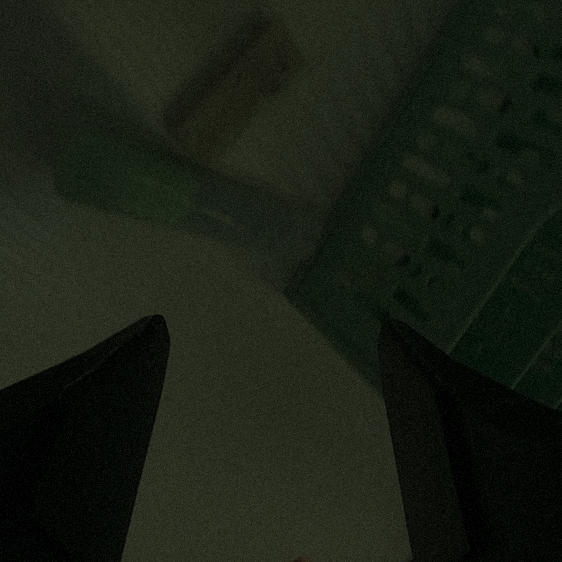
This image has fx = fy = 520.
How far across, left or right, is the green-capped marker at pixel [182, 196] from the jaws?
33 mm left.

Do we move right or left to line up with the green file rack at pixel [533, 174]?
Right.

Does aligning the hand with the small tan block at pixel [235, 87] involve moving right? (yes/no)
No.

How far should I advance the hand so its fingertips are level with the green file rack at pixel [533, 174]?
Roughly 64 mm.

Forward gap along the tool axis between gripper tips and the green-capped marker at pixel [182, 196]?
Roughly 55 mm.

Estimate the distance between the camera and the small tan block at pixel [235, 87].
Roughly 179 mm.

